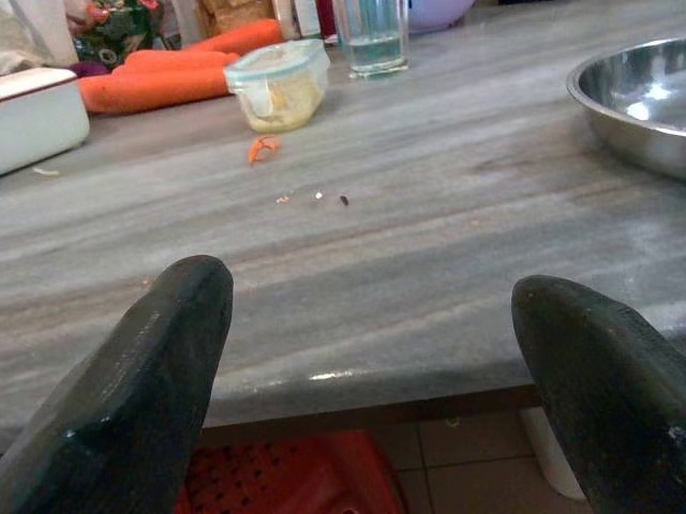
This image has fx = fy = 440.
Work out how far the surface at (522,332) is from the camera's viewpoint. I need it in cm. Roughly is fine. I'd say 10 cm.
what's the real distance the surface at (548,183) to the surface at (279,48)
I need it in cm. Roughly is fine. roughly 24 cm
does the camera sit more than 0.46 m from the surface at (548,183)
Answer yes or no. no
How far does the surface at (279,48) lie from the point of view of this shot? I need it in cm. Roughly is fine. 34 cm.
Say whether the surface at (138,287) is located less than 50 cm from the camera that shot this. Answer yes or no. yes
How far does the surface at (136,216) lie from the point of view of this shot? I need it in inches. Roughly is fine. Roughly 10 in.
